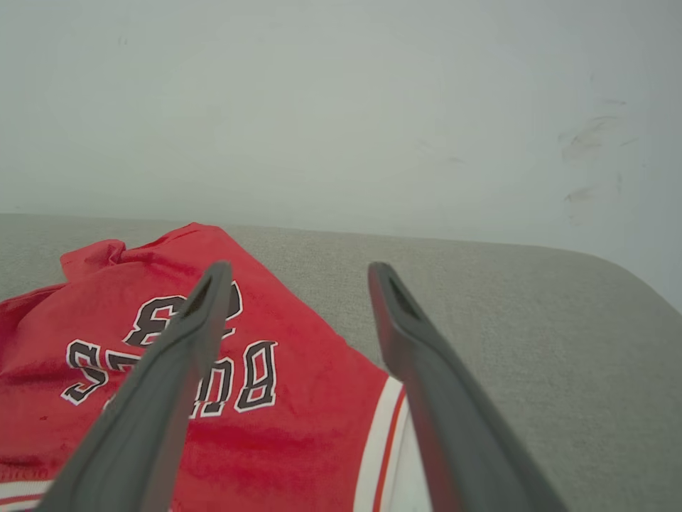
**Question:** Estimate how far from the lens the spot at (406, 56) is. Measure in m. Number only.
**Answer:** 0.520

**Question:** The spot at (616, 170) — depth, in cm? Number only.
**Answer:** 58.1

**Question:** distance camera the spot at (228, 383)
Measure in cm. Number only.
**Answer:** 24.6

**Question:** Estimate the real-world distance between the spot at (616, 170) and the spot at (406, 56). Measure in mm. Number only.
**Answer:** 373

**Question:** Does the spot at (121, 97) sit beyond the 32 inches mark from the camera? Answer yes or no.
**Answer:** No.

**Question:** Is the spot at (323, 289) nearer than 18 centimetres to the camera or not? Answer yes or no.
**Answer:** No.

